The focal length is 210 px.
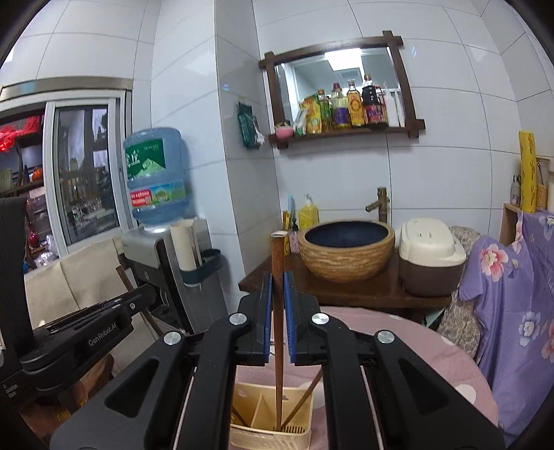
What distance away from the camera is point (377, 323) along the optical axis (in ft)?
1.57

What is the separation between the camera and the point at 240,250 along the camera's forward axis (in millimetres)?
850

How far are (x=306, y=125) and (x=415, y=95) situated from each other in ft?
1.85

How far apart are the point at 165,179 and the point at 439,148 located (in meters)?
1.18

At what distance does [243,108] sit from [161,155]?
1.316 feet

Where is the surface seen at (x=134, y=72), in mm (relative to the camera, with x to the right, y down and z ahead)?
(-774, -821, 734)

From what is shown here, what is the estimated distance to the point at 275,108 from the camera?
3.261 ft

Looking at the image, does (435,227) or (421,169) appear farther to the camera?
(421,169)

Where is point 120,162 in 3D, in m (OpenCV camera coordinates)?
(-0.761, -0.296, 0.797)

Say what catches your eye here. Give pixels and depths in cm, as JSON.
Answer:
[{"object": "basin", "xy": [346, 253], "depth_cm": 62.9}]

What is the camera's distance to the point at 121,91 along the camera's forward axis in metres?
0.70

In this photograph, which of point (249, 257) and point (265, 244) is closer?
point (249, 257)

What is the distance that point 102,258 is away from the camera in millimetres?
701

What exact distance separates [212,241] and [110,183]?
23.91 inches

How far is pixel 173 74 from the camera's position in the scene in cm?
76.0

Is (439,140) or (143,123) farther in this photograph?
(143,123)

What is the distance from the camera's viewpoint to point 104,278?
0.70 meters

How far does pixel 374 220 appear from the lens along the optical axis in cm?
96.3
